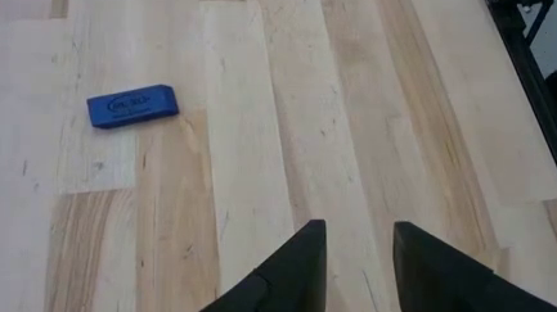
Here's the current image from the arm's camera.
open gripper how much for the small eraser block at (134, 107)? 2.1 cm
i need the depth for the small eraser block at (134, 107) 24.8 cm
